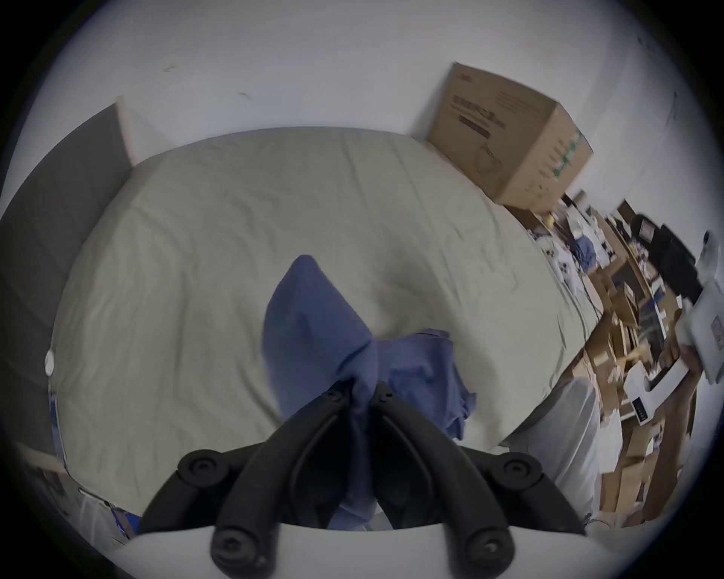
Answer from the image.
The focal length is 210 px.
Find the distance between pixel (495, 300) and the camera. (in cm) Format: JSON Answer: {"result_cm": 40.3}
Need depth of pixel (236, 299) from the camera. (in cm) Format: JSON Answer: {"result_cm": 29.4}
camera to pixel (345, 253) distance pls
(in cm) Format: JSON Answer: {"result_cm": 38.2}
